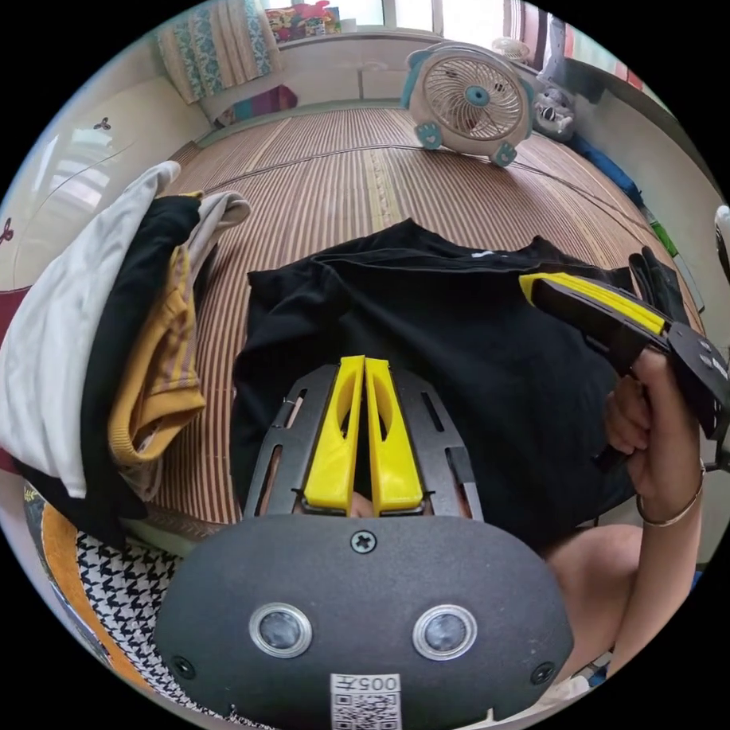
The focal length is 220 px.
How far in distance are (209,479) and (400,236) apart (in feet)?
1.166

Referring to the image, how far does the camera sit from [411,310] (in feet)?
0.733

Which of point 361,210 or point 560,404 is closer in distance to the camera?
point 560,404

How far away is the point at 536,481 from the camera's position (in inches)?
6.95

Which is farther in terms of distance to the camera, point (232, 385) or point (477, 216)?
point (477, 216)

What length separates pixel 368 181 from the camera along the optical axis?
0.315 metres

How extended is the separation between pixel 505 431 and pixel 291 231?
36.9cm

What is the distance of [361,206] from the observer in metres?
0.289

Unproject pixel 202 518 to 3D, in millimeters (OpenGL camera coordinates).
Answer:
(-190, -177, -180)

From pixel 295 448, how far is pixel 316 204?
1.211ft

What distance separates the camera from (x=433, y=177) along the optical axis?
1.059 ft

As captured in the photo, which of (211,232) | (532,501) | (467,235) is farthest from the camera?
(467,235)

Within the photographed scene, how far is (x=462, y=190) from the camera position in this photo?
307mm

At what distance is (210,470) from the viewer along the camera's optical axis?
19.7 cm

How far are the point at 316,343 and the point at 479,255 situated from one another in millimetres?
234

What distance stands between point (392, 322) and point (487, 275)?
127mm

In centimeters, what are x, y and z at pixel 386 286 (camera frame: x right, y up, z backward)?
(2.2, 8.1, -22.2)

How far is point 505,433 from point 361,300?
19.9 centimetres

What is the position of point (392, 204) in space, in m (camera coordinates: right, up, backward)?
(0.040, 0.242, -0.288)

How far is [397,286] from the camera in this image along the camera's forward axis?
0.223 meters

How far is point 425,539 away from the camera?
4.6 cm

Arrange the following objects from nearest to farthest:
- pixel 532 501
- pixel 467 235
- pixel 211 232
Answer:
1. pixel 532 501
2. pixel 211 232
3. pixel 467 235
